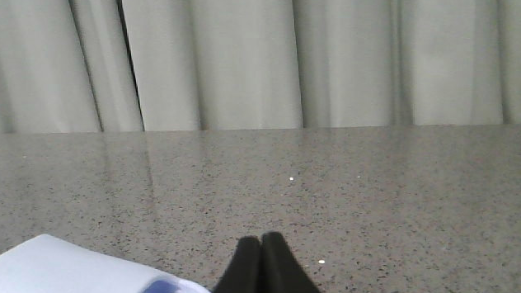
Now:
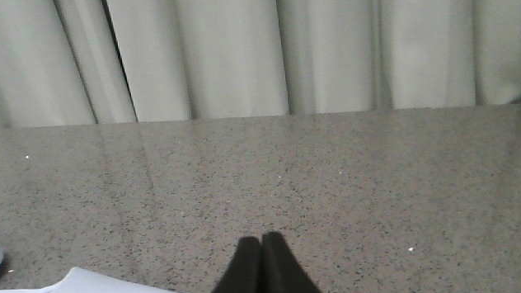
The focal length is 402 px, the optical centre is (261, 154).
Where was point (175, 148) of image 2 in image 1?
[180, 153]
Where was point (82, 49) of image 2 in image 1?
[94, 53]
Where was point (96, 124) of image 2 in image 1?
[102, 131]
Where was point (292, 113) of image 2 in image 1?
[306, 127]
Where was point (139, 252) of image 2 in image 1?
[128, 242]
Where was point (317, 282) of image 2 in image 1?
[333, 277]
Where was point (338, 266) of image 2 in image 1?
[358, 262]
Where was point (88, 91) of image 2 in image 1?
[96, 97]
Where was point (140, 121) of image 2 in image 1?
[147, 131]
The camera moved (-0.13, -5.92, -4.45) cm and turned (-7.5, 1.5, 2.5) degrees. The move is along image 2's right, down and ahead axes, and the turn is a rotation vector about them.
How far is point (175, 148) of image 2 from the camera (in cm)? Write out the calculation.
Match in image 1: (180, 153)
Lens distortion: small
Without the rotation = (180, 153) rotated by (7.5, -1.5, -2.5) degrees = (167, 104)
Shift in y = 104 − 148 = -44 px
Pixels from centre = 104 − 154 = -50 px
Depth = (focal length × move down − pixels from centre × move ahead) / shift = (402 × (-5.92) − (-50) × (-4.45)) / (-44) = (-2379.84 − 222.5) / (-44) = -2602.34 / (-44) = 59.1 cm
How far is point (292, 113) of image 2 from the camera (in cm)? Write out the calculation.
Match in image 1: (306, 127)
Lens distortion: small
Without the rotation = (306, 127) rotated by (7.5, -1.5, -2.5) degrees = (294, 72)
Shift in y = 72 − 113 = -41 px
Pixels from centre = 72 − 154 = -82 px
Depth = (focal length × move down − pixels from centre × move ahead) / shift = (402 × (-5.92) − (-82) × (-4.45)) / (-41) = (-2379.84 − 364.9) / (-41) = -2744.74 / (-41) = 66.9 cm
